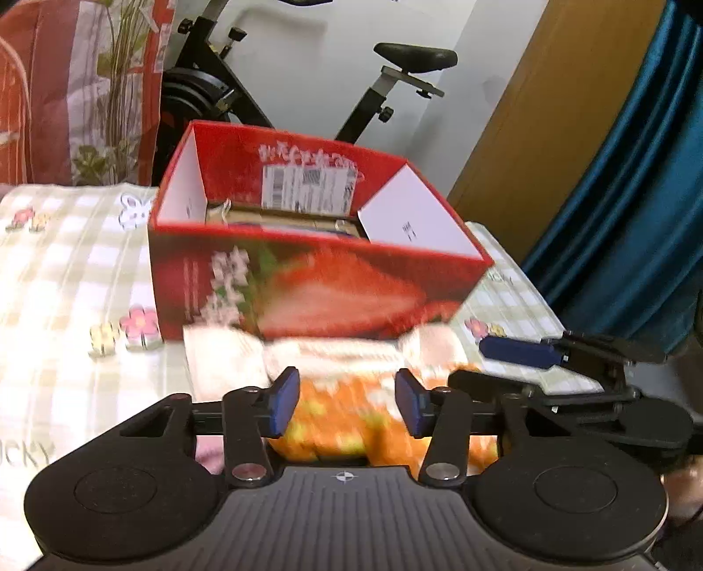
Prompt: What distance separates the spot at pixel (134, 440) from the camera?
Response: 6.2 centimeters.

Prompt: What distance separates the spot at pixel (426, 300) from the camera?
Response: 32.5 centimeters.

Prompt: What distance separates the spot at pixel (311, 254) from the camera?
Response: 24.0 centimeters.

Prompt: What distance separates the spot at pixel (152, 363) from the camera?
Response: 24.9 centimeters.

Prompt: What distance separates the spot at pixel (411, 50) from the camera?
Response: 72.3 centimeters.

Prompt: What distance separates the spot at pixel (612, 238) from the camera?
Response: 65.0 centimeters.

